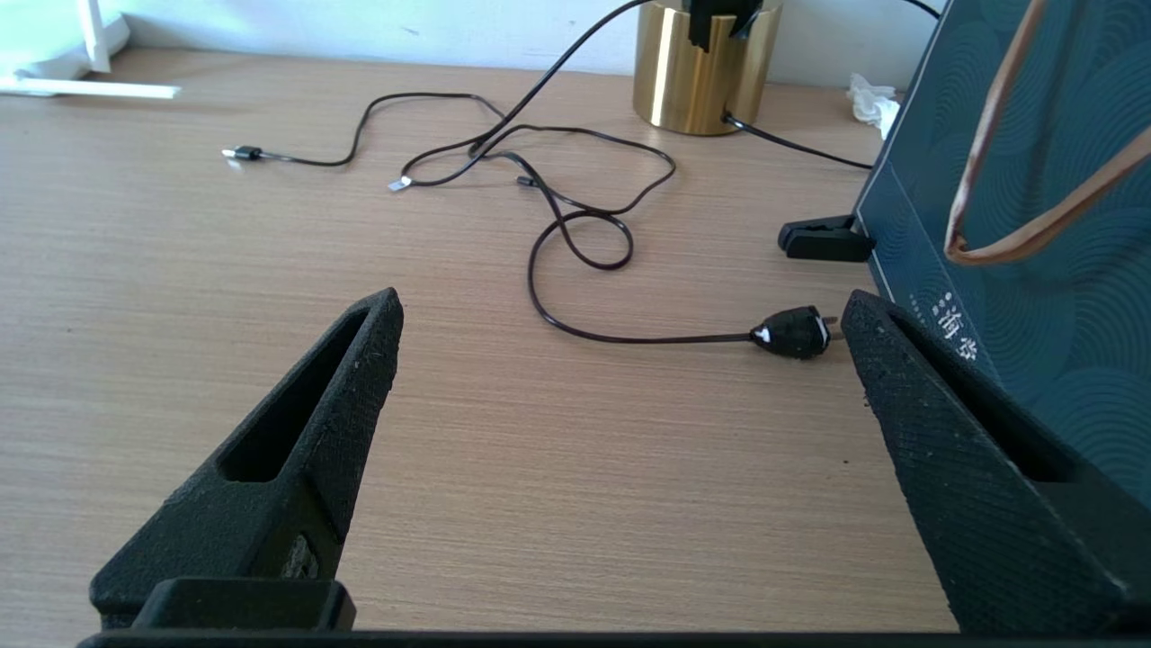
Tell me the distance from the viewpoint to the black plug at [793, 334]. Approx. 353 mm
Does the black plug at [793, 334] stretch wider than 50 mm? No
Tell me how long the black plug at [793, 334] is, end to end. Approx. 49 mm
